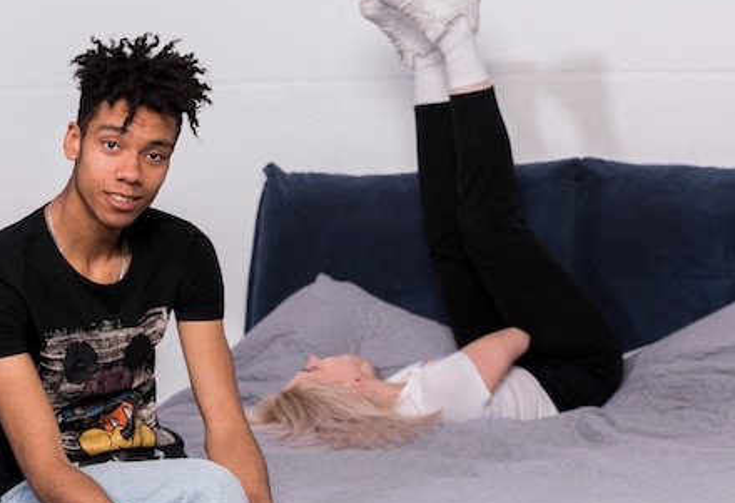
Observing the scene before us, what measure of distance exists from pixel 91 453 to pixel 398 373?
120 cm

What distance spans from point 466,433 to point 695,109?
46.4 inches

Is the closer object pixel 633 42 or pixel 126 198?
pixel 126 198

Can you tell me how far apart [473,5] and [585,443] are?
112 centimetres

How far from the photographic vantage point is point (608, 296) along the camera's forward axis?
334 cm

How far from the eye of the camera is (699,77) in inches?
140

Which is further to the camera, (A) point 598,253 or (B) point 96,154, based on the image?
(A) point 598,253

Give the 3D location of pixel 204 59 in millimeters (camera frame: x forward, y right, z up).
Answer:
(4011, -444, 523)

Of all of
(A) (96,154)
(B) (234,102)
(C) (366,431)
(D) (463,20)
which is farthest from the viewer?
(B) (234,102)

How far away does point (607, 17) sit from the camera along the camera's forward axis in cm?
362

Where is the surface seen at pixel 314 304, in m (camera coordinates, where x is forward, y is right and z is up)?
(3.39, -0.12, -0.12)

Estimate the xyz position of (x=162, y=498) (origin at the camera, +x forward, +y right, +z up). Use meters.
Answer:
(1.83, -0.26, -0.31)

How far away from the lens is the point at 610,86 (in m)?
3.63

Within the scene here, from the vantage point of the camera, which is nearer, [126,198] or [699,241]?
[126,198]

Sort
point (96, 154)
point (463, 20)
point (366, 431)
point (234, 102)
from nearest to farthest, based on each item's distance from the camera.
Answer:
point (96, 154) → point (366, 431) → point (463, 20) → point (234, 102)

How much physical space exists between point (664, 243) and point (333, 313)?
77 centimetres

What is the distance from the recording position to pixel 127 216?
6.62 ft

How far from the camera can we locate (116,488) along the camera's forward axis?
1872mm

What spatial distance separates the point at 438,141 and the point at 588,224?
40 cm

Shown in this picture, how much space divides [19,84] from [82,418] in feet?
7.58

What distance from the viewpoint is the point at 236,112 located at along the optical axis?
3.99 m

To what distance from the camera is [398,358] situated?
330cm

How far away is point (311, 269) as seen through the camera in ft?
11.7
